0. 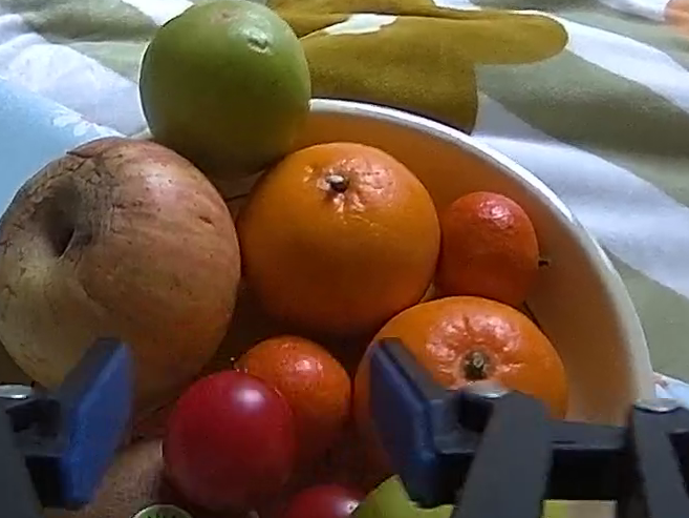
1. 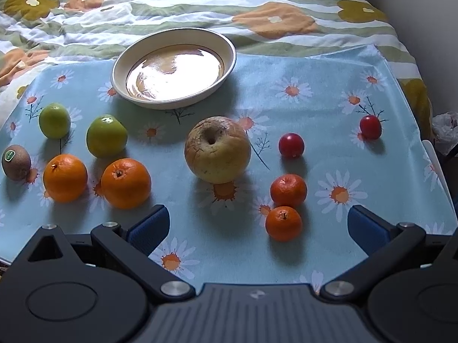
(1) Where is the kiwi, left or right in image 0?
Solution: left
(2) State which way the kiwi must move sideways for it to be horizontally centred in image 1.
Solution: right
